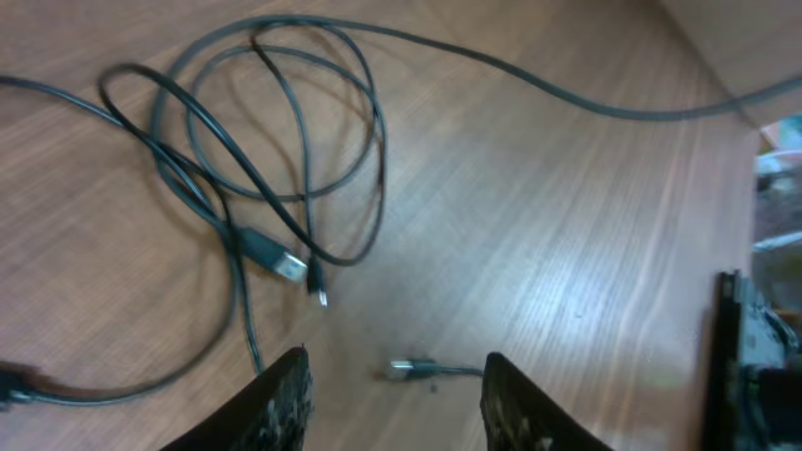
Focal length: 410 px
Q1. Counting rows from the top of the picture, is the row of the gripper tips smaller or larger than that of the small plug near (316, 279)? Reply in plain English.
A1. The row number is larger for the gripper tips.

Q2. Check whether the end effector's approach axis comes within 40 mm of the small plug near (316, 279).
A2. No

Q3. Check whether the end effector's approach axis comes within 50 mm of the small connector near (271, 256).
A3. No

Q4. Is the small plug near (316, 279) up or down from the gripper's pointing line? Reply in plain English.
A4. For pointing at the small plug near (316, 279), the required vertical shift in gripper coordinates is down.

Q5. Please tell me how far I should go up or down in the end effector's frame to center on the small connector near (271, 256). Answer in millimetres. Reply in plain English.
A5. The up/down move of the end effector in its own frame that lines it up with the small connector near (271, 256) is 36 mm down.

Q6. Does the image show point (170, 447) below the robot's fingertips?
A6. Yes.

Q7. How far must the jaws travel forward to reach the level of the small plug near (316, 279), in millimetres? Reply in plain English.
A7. The gripper's remaining advance to be level with the small plug near (316, 279) is 120 mm.

